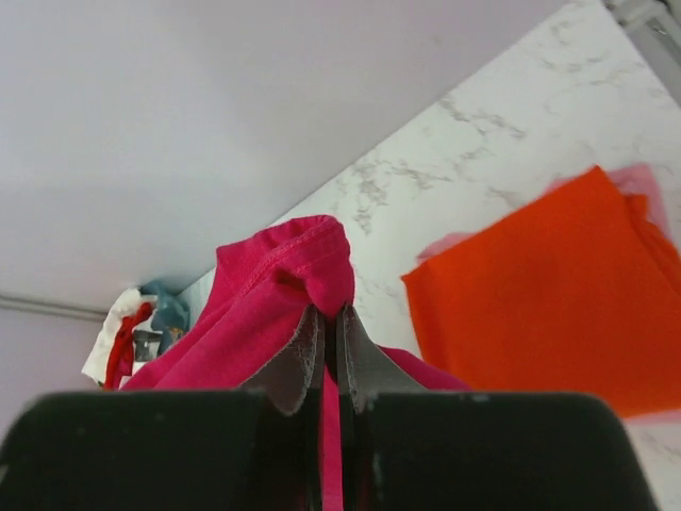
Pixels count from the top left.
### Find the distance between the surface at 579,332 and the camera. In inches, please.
13.3 in.

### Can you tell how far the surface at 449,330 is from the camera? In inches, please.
16.7 in.

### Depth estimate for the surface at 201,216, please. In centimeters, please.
74.6 cm.

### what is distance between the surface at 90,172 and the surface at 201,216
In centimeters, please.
18.9 cm.

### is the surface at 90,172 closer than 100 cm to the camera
Yes.

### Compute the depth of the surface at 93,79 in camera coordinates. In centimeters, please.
47.6 cm.

